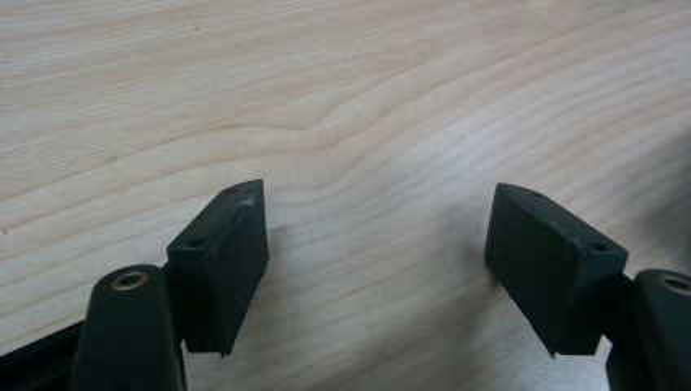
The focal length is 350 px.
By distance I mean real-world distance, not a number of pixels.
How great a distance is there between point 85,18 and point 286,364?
16.9cm

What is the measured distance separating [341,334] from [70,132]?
0.117 m

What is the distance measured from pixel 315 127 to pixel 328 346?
73mm

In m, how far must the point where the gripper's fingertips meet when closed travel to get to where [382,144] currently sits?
0.027

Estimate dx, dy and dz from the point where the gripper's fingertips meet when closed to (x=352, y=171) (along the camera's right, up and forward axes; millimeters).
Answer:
(-8, 14, 6)

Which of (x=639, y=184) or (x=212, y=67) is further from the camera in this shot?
(x=212, y=67)

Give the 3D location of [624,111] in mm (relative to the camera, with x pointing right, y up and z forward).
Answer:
(106, 31, 131)

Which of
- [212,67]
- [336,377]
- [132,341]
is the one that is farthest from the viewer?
[212,67]

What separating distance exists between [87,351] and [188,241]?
0.021 m

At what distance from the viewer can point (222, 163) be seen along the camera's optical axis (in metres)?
0.119

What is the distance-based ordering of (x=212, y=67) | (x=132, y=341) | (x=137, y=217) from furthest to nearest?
1. (x=212, y=67)
2. (x=137, y=217)
3. (x=132, y=341)

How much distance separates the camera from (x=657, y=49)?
0.485 feet

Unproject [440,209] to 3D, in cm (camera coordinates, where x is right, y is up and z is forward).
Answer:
(3.1, -0.4, 11.2)

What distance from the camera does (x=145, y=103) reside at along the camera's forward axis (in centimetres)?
13.1

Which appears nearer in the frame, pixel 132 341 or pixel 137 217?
pixel 132 341

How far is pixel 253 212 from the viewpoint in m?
0.081

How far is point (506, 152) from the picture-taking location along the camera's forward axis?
4.80 inches

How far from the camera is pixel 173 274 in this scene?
0.206 feet

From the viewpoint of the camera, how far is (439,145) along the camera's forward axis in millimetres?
123

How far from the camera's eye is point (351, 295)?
99 millimetres

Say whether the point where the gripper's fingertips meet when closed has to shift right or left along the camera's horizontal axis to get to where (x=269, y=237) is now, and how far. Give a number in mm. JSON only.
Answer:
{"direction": "left", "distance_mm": 33}

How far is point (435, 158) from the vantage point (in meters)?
0.121

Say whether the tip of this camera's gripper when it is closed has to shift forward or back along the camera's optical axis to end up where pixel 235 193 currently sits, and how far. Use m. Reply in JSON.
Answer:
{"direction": "back", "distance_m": 0.030}

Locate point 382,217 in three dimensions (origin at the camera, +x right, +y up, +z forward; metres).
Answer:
(0.012, -0.007, 0.110)

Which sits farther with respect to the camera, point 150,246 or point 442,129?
point 442,129

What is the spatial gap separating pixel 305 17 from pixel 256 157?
0.076m

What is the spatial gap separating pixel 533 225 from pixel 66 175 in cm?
13.9
